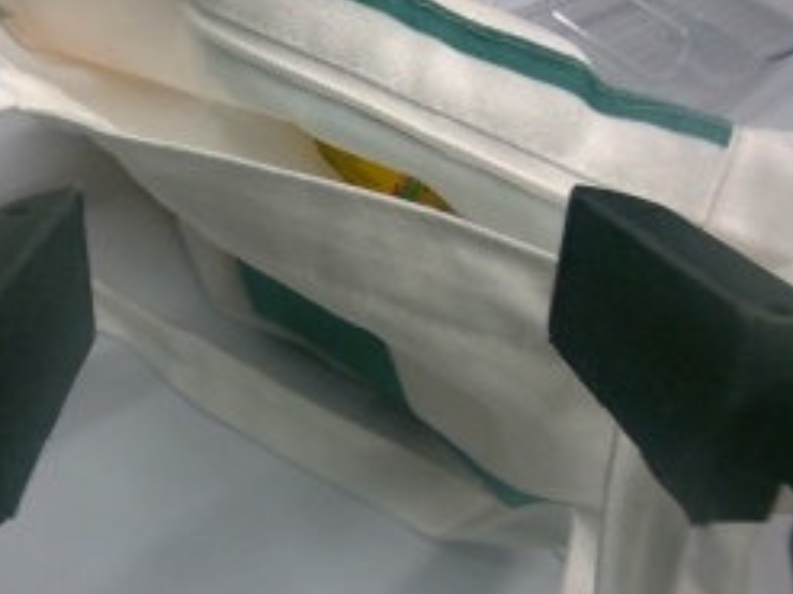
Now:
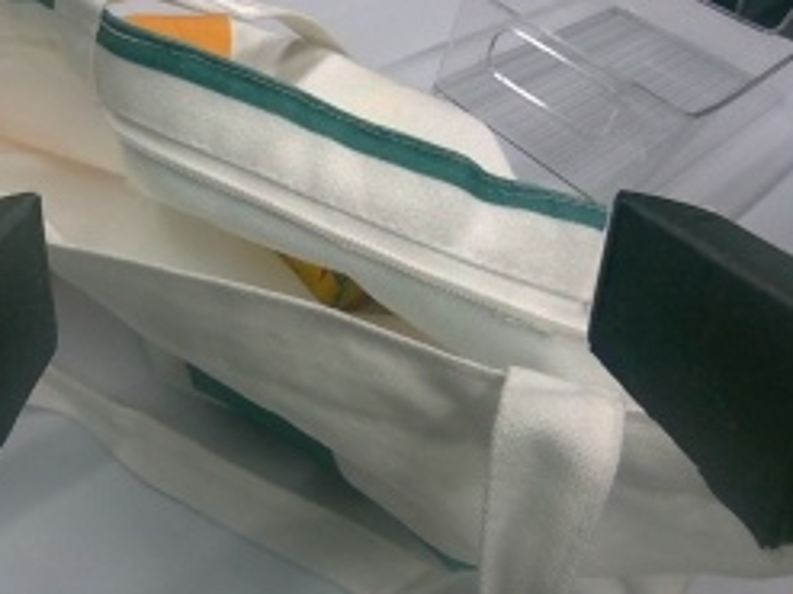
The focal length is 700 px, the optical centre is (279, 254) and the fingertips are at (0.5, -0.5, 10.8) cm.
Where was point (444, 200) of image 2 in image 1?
[559, 108]
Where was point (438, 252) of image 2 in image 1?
[549, 163]
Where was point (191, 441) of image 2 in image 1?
[248, 367]
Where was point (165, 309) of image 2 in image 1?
[255, 213]
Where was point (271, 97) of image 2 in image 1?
out of view
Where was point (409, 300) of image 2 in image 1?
[514, 214]
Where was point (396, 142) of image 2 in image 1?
[509, 45]
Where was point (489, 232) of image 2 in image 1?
[604, 145]
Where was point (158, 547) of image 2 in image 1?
[213, 472]
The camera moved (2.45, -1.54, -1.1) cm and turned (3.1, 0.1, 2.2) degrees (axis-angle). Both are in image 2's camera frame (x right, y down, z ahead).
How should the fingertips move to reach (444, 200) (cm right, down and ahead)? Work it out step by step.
Match in image 1: (559, 108)
Lens distortion: small
Corrected for the turn = (559, 108) rotated by (-3.1, -0.1, -2.2) degrees = (550, 137)
Disparity in x = 550 - 444 = 106 px
Pixels from centre = 550 - 279 = 271 px
Depth = (focal length * move right - pixels from centre * move ahead) / disparity = (700 * 2.45 - 271 * (-1.1)) / 106 = (1715 - (-298.1)) / 106 = 2013.1 / 106 = 19.0 cm
Right of the camera = (x - centre x) * depth / focal length = (444 - 279) * 19.0 / 700 = 4.5 cm
Down from the camera = (y - centre y) * depth / focal length = (200 - 254) * 19.0 / 700 = -1.5 cm
From the fingertips = (right, down, depth) - fingertips = (4.5, -1.5, 19.0) - (0.5, -0.5, 10.8) = (4.0, -1.0, 8.2) cm
Between the fingers? no
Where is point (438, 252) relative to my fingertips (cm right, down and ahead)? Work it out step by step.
Match in image 1: (549, 163)
Lens distortion: small
Corrected for the turn = (549, 163) rotated by (-3.1, -0.1, -2.2) degrees = (543, 191)
Disparity in x = 543 - 438 = 105 px
Pixels from centre = 543 - 279 = 264 px
Depth = (focal length * move right - pixels from centre * move ahead) / disparity = (700 * 2.45 - 264 * (-1.1)) / 105 = (1715 - (-290.4)) / 105 = 2005.4 / 105 = 19.1 cm
Right of the camera = (x - centre x) * depth / focal length = (438 - 279) * 19.1 / 700 = 4.3 cm
Down from the camera = (y - centre y) * depth / focal length = (252 - 254) * 19.1 / 700 = -0.1 cm
From the fingertips = (right, down, depth) - fingertips = (4.3, -0.1, 19.1) - (0.5, -0.5, 10.8) = (3.8, 0.4, 8.3) cm
Between the fingers? no
